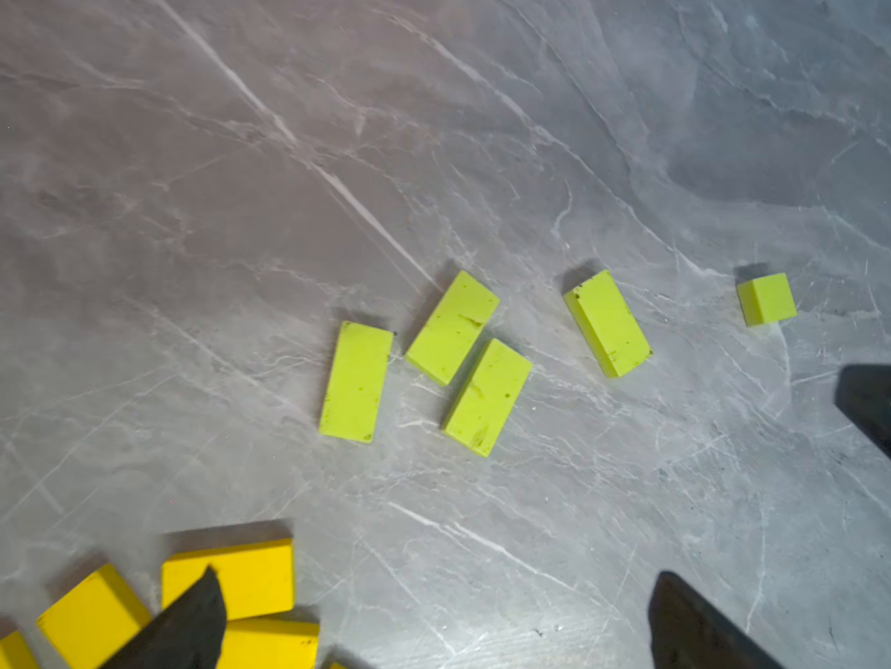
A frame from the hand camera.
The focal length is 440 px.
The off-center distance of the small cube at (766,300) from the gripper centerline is 22.6 cm to the right.
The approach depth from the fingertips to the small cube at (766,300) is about 22.3 cm.
